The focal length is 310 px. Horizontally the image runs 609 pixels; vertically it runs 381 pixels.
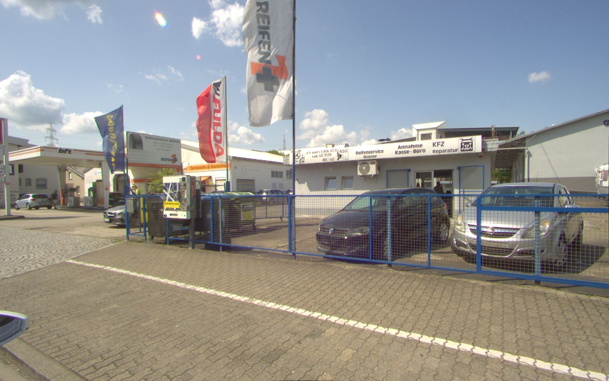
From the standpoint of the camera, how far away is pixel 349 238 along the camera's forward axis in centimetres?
586

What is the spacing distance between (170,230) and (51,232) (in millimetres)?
6695

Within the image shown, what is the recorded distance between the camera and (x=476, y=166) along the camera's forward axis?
12.7 metres

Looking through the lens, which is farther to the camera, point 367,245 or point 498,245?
point 367,245

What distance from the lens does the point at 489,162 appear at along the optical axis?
12.5 meters

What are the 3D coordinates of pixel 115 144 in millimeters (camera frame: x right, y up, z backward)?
(-10293, 2692, -16934)

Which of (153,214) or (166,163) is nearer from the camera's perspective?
(153,214)

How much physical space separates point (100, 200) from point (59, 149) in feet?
18.3

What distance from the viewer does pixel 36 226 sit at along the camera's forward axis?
13.7 metres

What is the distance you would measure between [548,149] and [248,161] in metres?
27.4

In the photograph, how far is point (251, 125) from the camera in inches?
263

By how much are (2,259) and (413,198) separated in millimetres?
9039

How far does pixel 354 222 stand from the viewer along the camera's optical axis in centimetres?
563

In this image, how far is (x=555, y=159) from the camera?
2672 centimetres

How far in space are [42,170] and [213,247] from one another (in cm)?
5694

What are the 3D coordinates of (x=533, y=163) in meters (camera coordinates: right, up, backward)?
(20.21, 2.74, -27.50)

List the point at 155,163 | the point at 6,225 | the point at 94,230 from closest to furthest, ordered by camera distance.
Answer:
the point at 155,163 → the point at 94,230 → the point at 6,225

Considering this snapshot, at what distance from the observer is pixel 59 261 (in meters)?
6.77

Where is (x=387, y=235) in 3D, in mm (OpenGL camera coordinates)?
(1668, -765, -6318)

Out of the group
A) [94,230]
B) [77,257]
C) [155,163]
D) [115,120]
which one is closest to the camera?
[77,257]

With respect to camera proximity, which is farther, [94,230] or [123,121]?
[123,121]

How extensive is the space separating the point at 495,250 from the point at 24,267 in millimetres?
8915

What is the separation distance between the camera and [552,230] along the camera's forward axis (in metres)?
4.79
